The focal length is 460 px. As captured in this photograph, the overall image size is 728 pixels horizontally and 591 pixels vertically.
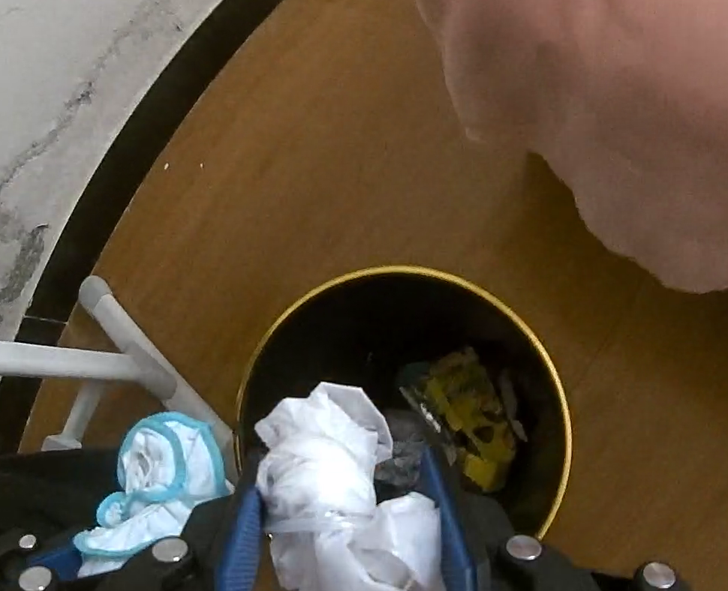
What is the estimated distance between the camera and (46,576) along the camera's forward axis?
57 mm

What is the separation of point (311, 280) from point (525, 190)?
31.4cm

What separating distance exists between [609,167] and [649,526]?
0.404 meters

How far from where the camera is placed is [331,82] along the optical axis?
706 mm

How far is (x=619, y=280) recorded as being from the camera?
477mm

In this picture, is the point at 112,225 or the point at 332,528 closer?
the point at 332,528

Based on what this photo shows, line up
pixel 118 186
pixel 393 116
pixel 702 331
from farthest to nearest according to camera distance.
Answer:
pixel 118 186 → pixel 393 116 → pixel 702 331

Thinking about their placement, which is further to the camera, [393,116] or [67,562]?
[393,116]

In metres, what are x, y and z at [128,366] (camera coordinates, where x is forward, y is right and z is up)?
(0.694, -0.394, -0.111)

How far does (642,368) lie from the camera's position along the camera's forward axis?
44.7cm

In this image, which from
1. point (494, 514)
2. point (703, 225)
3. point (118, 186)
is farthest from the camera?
point (118, 186)

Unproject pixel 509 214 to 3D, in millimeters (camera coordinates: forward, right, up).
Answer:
(547, 179, 103)

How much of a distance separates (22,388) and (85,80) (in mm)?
702

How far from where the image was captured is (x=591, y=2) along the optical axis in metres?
0.151

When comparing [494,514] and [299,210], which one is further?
[299,210]

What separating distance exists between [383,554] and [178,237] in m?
0.767

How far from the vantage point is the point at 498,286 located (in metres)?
0.537

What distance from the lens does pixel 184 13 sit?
0.663 m

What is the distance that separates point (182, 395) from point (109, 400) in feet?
0.695

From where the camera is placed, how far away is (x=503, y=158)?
22.18 inches

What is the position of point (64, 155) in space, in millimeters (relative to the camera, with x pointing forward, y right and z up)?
(668, -524, 268)

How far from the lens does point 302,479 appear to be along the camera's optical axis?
0.353 ft

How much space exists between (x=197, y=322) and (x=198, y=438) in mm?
620
